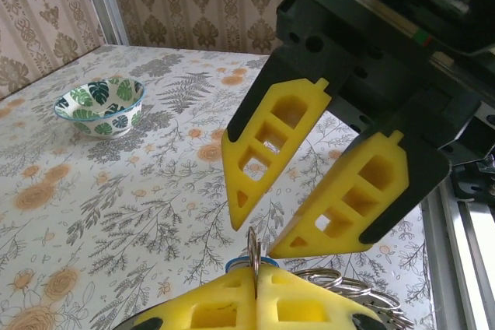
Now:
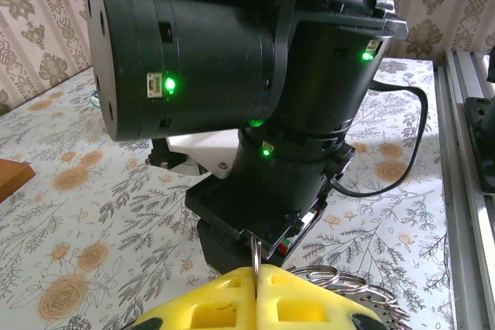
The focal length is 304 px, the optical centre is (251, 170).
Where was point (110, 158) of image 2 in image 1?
[78, 172]
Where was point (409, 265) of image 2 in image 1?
[391, 276]
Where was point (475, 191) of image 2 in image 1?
[450, 197]
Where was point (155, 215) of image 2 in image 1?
[128, 234]
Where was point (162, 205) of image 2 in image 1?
[136, 222]
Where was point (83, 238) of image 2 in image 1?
[50, 263]
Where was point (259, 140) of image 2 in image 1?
moved
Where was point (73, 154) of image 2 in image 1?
[36, 168]
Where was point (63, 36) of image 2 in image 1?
[22, 39]
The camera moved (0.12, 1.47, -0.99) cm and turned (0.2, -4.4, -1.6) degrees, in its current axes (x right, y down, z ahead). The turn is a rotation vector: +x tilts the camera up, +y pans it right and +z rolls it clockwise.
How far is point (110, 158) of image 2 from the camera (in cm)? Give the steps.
Match in image 1: (78, 172)
Lens distortion: small
With the camera's turn undone = (78, 172) rotated by (-0.2, 4.4, 1.6) degrees = (108, 169)
Parallax in y = 169 − 158 = 11 px
Pixels from centre = 169 − 170 = -1 px
Depth = (focal length × move down − pixels from centre × move ahead) / parallax = (304 × 1.47 − (-1) × (-0.99)) / 11 = (446.88 − 0.99) / 11 = 445.89 / 11 = 40.5 cm
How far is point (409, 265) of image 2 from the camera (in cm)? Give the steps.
Match in image 1: (391, 276)
Lens distortion: small
With the camera's turn undone = (391, 276) rotated by (-0.2, 4.4, 1.6) degrees = (417, 286)
Parallax in y = 286 − 265 = 21 px
Pixels from centre = 286 − 170 = 116 px
Depth = (focal length × move down − pixels from centre × move ahead) / parallax = (304 × 1.47 − 116 × (-0.99)) / 21 = (446.88 − (-114.84)) / 21 = 561.72 / 21 = 26.7 cm
